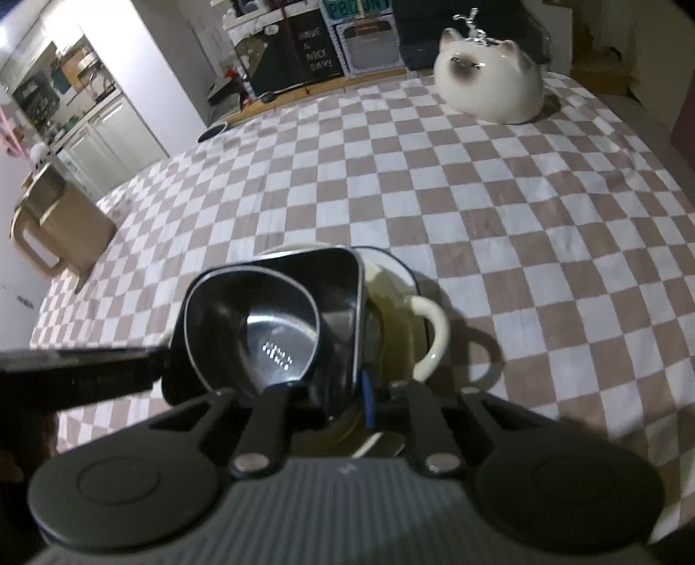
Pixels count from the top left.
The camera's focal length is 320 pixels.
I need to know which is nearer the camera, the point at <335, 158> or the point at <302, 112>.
The point at <335, 158>.
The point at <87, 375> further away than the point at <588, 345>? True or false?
False.
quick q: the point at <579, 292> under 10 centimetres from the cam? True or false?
False.
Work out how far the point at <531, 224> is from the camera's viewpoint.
28 centimetres.
